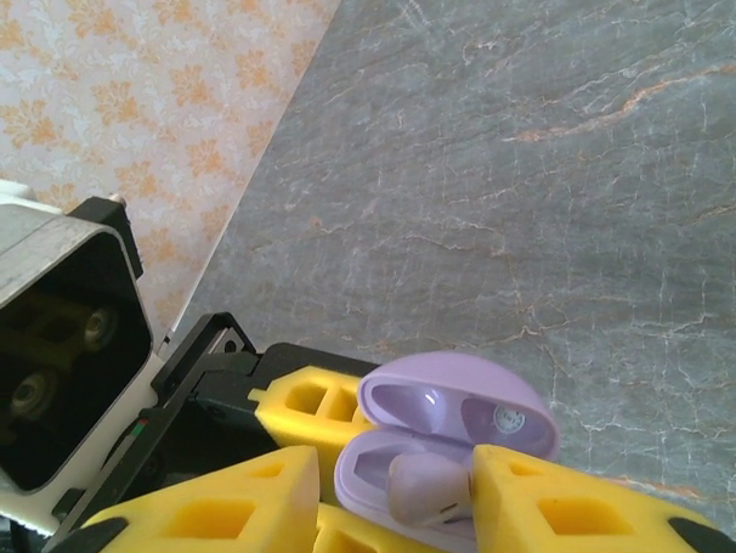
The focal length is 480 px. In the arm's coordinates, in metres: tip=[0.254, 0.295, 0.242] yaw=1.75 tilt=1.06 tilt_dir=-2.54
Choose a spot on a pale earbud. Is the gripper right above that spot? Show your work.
Pale earbud: at (428, 489)
Where the gripper would land: (406, 468)
Error right in the image ≈ 0.004 m
Error up in the image ≈ -0.004 m
Image right, in the arm's axes = (cos(yaw), sin(yaw)) = (cos(1.75), sin(1.75)) = (-0.178, 0.984)
Image up, in the arm's axes = (-sin(yaw), cos(yaw)) = (-0.984, -0.178)
Move = error right × image right + error up × image up = 0.004 × (-0.178, 0.984) + (-0.004) × (-0.984, -0.178) = (0.003, 0.005) m
Goal = tip + move = (0.254, 0.295) + (0.003, 0.005) = (0.257, 0.300) m
Distance to move = √(0.003² + 0.005²) = 0.006 m
Lined up (within 0.02 m)? 0.006 < 0.02, so yes
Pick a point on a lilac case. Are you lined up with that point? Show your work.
Lilac case: at (443, 404)
Where the gripper would land: (406, 468)
Error right in the image ≈ 0.003 m
Error up in the image ≈ 0.015 m
Image right, in the arm's axes = (cos(yaw), sin(yaw)) = (cos(1.75), sin(1.75)) = (-0.178, 0.984)
Image up, in the arm's axes = (-sin(yaw), cos(yaw)) = (-0.984, -0.178)
Move = error right × image right + error up × image up = 0.003 × (-0.178, 0.984) + 0.015 × (-0.984, -0.178) = (-0.015, 0.000) m
Goal = tip + move = (0.254, 0.295) + (-0.015, 0.000) = (0.239, 0.295) m
Distance to move = √((-0.015)² + 0.000²) = 0.015 m
Lined up (within 0.02 m)? 0.015 < 0.02, so yes
